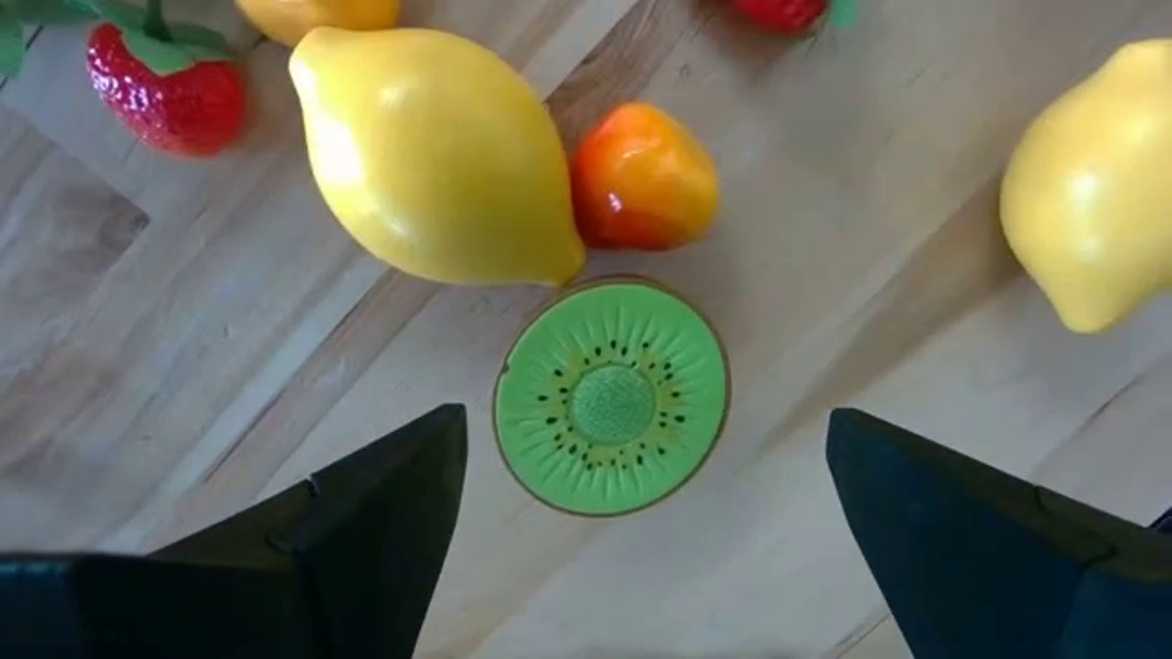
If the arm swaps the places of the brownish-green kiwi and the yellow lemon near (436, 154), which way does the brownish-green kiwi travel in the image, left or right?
Left
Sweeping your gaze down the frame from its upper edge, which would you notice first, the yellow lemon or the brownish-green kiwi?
The yellow lemon
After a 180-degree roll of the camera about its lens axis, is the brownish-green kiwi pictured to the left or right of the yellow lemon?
Left
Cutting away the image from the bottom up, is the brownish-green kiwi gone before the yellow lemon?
Yes
